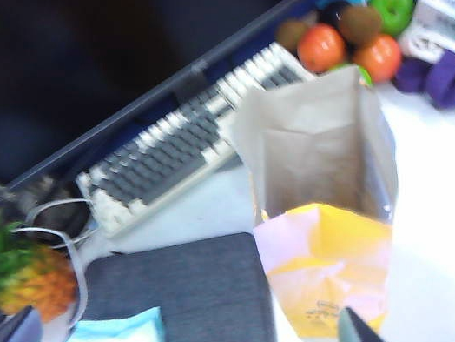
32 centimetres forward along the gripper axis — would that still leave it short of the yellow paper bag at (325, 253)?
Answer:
no
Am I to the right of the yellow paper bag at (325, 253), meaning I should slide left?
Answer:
no
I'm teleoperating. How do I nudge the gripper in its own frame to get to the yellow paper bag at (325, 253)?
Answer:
right: 8.4 centimetres, down: 13.3 centimetres, forward: 16.3 centimetres
